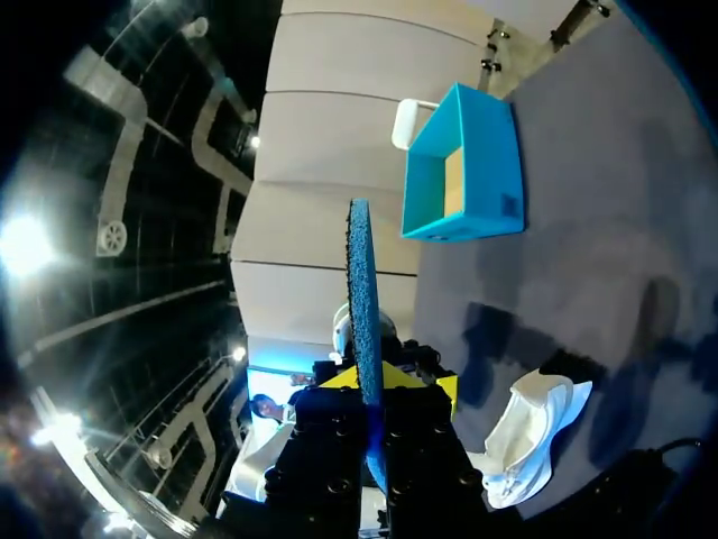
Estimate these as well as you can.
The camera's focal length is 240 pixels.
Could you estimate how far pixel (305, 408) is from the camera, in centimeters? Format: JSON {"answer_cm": 7.4}
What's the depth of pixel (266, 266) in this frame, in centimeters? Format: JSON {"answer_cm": 156.2}
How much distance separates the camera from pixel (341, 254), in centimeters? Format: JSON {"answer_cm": 167.2}
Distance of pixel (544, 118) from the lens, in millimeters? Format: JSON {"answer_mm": 275}
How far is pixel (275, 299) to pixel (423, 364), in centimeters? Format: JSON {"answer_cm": 169.1}
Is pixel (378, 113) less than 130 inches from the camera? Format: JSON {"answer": true}
